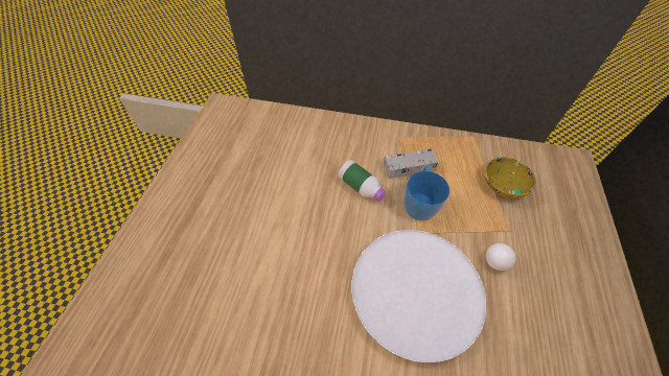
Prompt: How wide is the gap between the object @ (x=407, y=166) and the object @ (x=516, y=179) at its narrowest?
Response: approximately 0.109 m

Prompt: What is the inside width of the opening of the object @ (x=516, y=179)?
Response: approximately 0.112 m

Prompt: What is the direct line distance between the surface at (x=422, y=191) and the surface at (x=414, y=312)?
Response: approximately 0.293 m

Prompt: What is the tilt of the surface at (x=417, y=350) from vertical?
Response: approximately 76 deg

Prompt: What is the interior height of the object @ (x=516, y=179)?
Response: approximately 0.037 m

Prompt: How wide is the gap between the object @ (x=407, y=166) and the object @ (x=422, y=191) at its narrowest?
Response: approximately 0.020 m

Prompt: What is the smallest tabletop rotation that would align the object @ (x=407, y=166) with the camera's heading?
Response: approximately 78 deg

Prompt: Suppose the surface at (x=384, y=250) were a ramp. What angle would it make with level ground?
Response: approximately 12 deg

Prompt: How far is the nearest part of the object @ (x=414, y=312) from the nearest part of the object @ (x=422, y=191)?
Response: approximately 0.033 m

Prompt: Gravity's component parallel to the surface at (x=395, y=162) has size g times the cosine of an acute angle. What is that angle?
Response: approximately 90 deg

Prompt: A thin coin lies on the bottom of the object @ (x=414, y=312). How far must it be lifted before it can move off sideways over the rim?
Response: approximately 0.017 m

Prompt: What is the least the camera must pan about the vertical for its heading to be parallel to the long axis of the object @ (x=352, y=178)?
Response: approximately 45 deg

